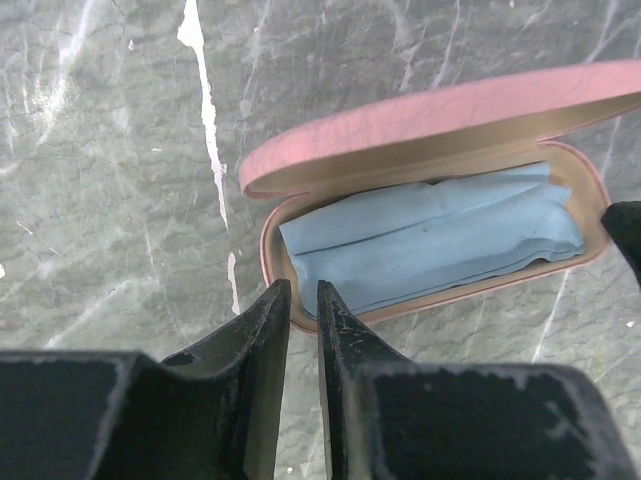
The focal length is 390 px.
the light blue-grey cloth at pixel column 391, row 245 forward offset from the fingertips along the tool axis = 3.3cm.
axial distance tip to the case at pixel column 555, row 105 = 2.7cm.
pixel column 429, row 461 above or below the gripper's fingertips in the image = Below.
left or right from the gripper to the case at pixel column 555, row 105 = Right.
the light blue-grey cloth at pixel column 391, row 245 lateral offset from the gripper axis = Right by 3.1cm.
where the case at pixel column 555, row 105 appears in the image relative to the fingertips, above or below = Above.
